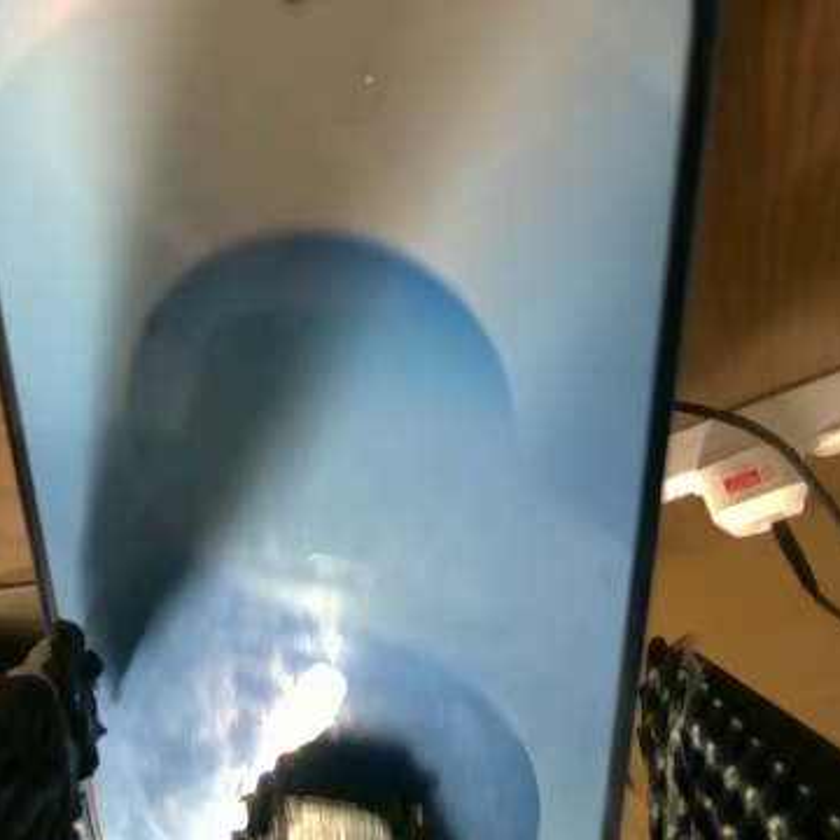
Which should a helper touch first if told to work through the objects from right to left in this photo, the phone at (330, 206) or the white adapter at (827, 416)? The white adapter.
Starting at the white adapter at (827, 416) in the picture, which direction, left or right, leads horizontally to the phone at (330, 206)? Left.
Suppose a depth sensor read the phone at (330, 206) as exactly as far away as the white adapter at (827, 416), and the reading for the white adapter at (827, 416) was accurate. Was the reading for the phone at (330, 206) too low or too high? Too high.
